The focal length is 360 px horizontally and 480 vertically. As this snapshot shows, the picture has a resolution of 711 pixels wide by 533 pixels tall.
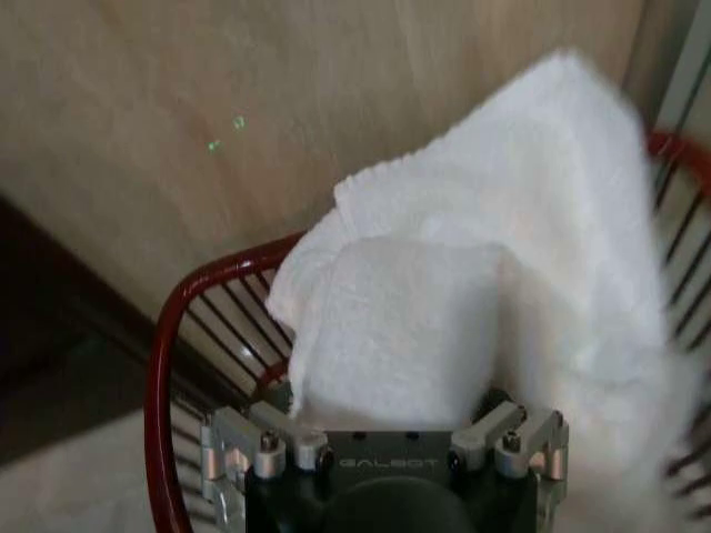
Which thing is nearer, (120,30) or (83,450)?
(120,30)

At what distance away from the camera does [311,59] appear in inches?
9.36

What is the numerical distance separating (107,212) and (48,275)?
79mm

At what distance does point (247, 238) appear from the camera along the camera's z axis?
32.2 cm

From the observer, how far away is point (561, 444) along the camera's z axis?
0.152 m

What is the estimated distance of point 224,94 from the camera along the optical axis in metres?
0.242

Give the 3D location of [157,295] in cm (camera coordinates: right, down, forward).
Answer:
(-19.6, 1.8, 34.7)

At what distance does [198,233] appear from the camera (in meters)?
0.311

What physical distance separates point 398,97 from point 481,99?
66 mm

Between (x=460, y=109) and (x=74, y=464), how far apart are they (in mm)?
802

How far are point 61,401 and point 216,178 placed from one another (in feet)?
1.725

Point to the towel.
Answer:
(446, 301)

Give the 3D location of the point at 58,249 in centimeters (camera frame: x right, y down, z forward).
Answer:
(-24.9, -1.3, 29.6)

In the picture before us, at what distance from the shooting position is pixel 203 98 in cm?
24.1

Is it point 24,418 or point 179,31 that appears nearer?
point 179,31

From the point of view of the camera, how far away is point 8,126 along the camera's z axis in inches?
9.18

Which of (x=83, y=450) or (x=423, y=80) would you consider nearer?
(x=423, y=80)

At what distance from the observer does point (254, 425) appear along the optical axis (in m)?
0.142
